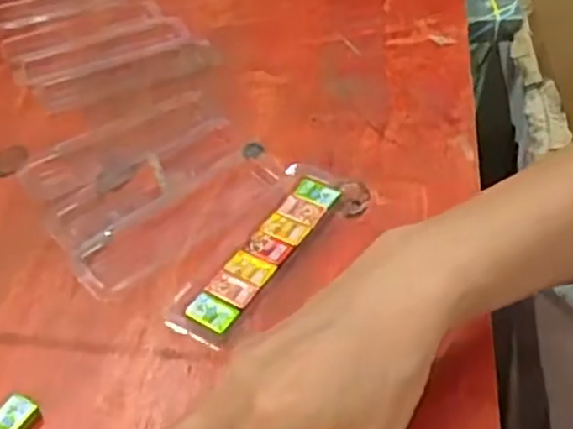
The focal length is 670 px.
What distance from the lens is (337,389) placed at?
23.3 cm

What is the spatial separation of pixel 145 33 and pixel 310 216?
253 millimetres

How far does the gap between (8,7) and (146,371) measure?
399mm

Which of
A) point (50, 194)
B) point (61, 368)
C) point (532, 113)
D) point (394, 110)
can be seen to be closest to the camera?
point (61, 368)

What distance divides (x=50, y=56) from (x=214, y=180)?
0.201 meters

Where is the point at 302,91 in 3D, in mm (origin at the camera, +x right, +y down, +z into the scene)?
(11, -88, 486)

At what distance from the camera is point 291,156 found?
1.442 ft

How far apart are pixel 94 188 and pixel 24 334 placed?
0.109m

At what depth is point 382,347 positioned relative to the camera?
244 millimetres

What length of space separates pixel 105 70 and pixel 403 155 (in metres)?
0.242

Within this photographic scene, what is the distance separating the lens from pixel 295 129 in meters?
0.457

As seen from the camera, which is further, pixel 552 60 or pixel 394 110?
pixel 552 60

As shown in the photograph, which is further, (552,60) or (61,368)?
(552,60)

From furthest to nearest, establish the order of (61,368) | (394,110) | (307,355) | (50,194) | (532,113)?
(532,113) > (394,110) > (50,194) > (61,368) > (307,355)

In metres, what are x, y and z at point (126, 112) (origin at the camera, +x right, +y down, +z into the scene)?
(-0.114, -0.073, 0.480)

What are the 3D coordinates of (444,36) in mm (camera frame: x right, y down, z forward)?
(120, -135, 527)

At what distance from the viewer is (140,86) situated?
50.2 cm

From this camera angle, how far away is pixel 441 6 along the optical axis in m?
0.557

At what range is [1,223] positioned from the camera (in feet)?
1.332

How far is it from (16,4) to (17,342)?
36.1cm

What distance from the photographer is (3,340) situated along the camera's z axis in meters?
0.344

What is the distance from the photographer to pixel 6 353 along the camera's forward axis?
1.111 ft
